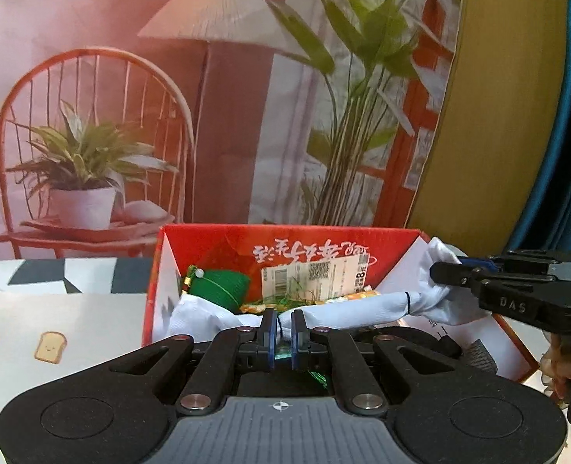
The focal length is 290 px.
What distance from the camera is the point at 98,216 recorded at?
1.635 feet

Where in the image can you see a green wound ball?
(220, 289)

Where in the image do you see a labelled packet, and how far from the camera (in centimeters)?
[313, 278], 34.0 centimeters

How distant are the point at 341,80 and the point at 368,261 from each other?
0.356 metres

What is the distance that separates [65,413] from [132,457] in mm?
22

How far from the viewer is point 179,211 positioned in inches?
21.97

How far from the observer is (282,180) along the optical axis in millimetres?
586

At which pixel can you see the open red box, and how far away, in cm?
[287, 239], 30.6 cm

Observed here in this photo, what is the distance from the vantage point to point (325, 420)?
0.170 feet

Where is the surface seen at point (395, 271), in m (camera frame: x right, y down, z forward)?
(0.147, 0.051, 0.366)

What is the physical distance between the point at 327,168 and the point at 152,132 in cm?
35.5

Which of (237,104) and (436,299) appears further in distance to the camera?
(237,104)

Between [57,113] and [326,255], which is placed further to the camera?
[57,113]

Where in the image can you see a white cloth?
(348,314)

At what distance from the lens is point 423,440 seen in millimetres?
41

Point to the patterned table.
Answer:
[22, 334]

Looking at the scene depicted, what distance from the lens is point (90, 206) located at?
19.00 inches

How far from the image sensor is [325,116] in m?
0.531

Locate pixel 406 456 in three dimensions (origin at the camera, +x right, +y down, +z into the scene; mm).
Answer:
(23, 42, 39)

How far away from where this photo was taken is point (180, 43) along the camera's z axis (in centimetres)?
38.5

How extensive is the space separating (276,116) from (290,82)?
2.73 inches

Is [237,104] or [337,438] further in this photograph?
[237,104]
